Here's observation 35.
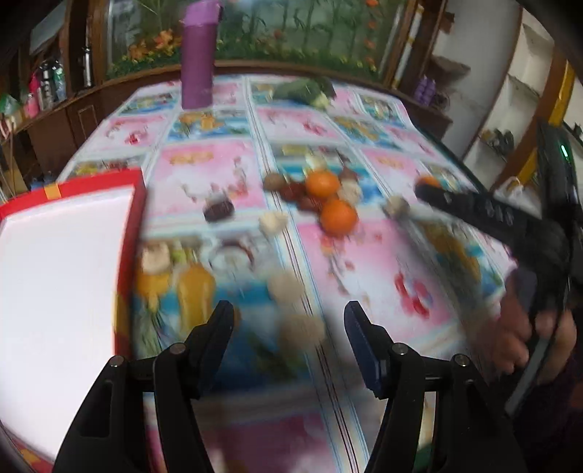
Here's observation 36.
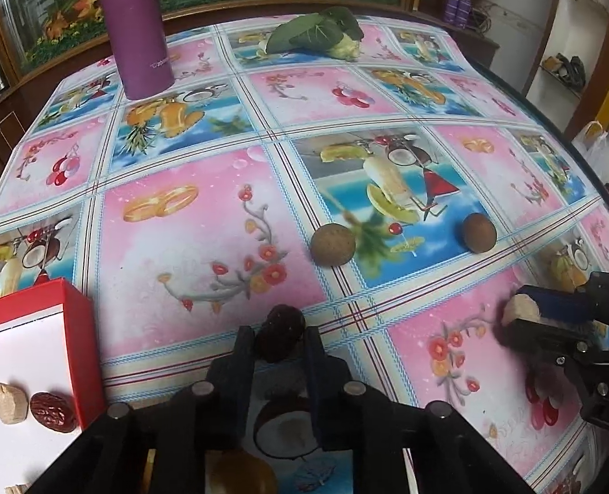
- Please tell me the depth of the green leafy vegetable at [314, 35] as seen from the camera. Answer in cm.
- 30.2cm
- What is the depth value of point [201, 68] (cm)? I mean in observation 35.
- 27.7cm
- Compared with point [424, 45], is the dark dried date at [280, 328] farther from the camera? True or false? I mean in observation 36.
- false
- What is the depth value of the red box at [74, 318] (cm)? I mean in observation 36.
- 9.7cm
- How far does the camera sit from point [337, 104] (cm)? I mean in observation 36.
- 24.6cm
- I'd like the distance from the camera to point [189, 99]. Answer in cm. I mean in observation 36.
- 24.7cm
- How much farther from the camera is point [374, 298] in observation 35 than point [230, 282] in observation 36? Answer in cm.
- 2.3cm
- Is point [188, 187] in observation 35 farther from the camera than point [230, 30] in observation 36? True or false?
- false
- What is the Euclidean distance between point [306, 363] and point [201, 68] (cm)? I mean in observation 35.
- 44.3cm
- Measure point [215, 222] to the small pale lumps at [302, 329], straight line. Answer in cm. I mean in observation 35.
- 11.2cm
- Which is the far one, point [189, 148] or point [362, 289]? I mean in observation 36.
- point [189, 148]
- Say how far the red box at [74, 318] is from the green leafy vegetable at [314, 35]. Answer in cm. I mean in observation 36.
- 39.6cm
